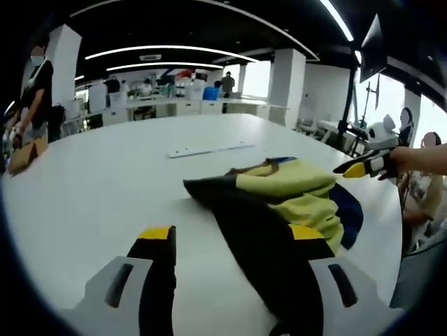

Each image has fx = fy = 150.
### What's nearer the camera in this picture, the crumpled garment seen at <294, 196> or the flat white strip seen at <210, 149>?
the crumpled garment

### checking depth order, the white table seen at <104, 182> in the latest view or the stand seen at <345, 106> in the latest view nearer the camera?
the white table

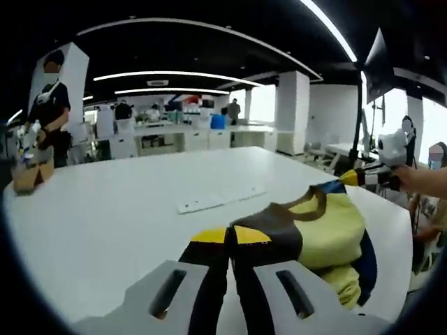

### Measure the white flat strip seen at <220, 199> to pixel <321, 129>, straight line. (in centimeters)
489.3 cm

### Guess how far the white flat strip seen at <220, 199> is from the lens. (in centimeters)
42.9 cm

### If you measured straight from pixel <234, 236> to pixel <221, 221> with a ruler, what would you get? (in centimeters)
25.0 cm

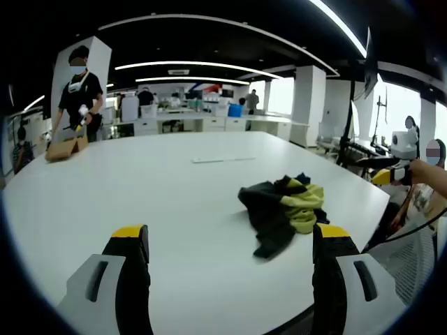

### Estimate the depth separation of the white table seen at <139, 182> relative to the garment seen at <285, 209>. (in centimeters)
12.1 cm

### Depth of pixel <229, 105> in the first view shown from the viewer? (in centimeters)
343.2 cm

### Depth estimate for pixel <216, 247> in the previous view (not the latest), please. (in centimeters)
8.0 cm

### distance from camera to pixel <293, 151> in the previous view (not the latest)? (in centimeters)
378.7 cm

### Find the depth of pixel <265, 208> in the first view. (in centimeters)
18.8 cm

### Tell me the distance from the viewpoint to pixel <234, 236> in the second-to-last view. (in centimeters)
10.1 cm

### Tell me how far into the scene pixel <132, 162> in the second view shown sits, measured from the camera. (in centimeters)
68.2 cm

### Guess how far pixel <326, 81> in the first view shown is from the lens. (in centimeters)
340.9 cm

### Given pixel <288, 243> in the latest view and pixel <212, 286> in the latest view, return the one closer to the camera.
pixel <212, 286> in the latest view

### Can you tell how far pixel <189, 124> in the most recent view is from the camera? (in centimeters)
446.7 cm

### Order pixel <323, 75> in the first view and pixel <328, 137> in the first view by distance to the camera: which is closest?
pixel <328, 137> in the first view

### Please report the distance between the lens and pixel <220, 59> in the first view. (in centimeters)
542.8 cm

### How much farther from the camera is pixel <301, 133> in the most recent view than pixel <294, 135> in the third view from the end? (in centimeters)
297.2 cm

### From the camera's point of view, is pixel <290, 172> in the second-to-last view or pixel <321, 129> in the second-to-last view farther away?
pixel <321, 129> in the second-to-last view

